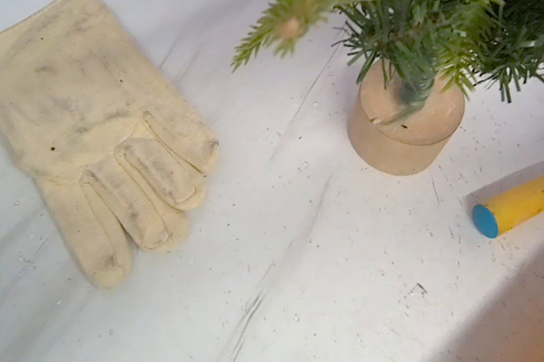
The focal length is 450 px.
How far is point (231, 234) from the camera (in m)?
0.341
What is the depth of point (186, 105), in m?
0.378
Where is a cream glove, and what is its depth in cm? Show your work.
Position in the image: (111, 143)
Edges: (27, 174), (168, 82)
Span in the image = sqrt((168 - 27)^2 + (174 - 82)^2) = 168 px
Actual span: about 12.9 cm
Distance = focal length * actual span / span in the image = 450 * 12.9 / 168 = 34.6 cm
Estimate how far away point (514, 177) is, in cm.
36.3
